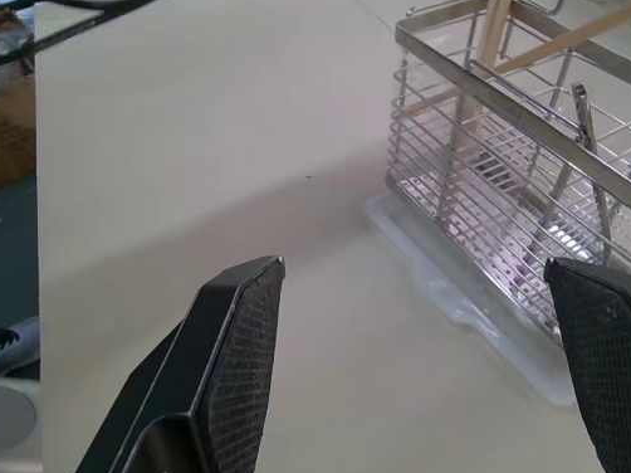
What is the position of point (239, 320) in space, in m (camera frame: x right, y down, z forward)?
(-0.011, 0.012, 0.072)

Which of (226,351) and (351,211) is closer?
(226,351)

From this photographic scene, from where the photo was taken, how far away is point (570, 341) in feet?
0.293

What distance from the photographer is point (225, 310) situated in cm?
7.2

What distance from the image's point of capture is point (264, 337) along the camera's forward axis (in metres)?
0.086

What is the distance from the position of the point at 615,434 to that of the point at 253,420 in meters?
0.055

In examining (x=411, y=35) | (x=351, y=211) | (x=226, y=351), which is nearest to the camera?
(x=226, y=351)

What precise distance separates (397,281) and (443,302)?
3.3cm

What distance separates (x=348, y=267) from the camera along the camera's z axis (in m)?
0.342

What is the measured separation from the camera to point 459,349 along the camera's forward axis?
29.8 centimetres

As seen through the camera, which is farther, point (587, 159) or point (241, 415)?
point (587, 159)

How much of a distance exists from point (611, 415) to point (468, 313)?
24.8cm

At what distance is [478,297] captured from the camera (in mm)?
321

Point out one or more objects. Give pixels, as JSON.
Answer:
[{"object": "basket", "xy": [572, 186]}]

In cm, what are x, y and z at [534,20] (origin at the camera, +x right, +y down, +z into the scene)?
(13.0, -12.8, 28.6)

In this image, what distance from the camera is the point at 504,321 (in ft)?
1.009

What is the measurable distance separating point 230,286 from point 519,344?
0.265 m

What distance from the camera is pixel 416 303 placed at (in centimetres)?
32.1
